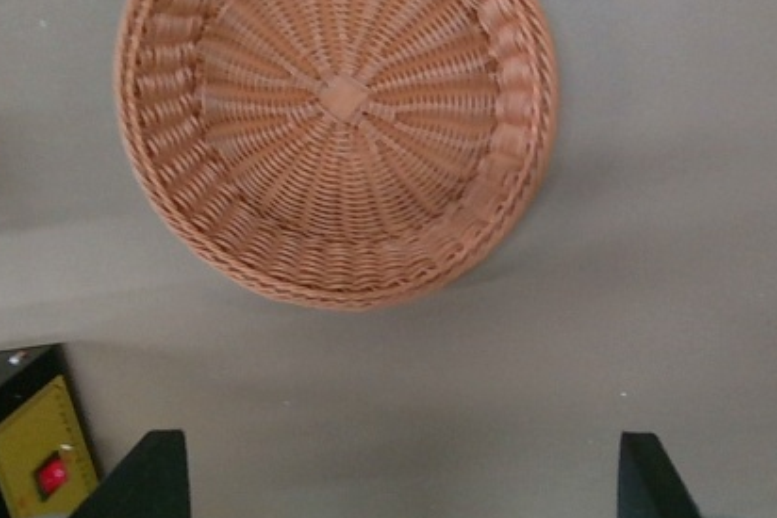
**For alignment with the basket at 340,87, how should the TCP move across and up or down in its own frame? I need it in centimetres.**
left by 7.3 / up by 7.8

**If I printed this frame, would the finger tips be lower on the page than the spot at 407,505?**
no

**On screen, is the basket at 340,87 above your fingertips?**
yes

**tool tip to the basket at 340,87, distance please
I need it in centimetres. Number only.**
39.2

